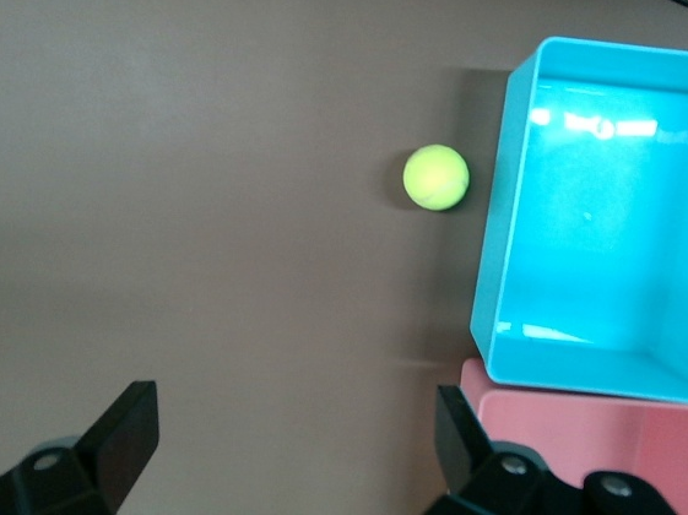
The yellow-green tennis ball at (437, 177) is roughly 7 cm across.
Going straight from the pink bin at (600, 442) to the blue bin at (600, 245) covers 24 cm.
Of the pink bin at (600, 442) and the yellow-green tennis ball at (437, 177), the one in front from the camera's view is the yellow-green tennis ball.
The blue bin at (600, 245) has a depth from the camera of 53 cm.
